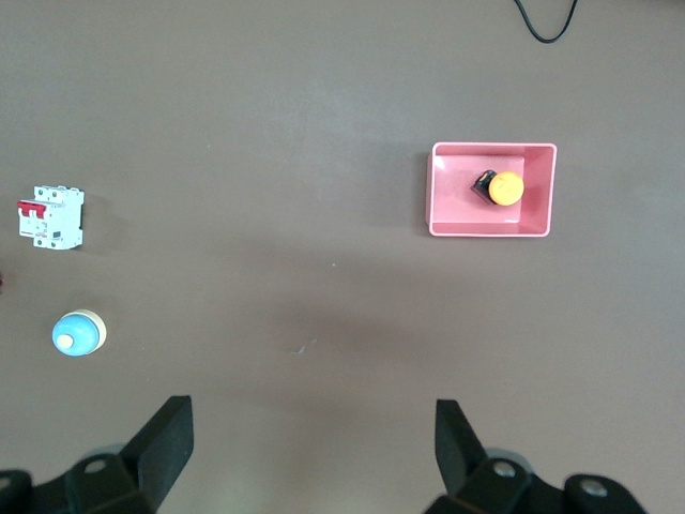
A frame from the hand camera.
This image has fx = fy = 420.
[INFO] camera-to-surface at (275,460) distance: 62.8 centimeters.
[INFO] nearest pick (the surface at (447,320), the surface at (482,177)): The surface at (482,177).
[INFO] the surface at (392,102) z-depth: 53.4 centimeters.
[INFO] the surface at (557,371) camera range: 59.6 centimeters.
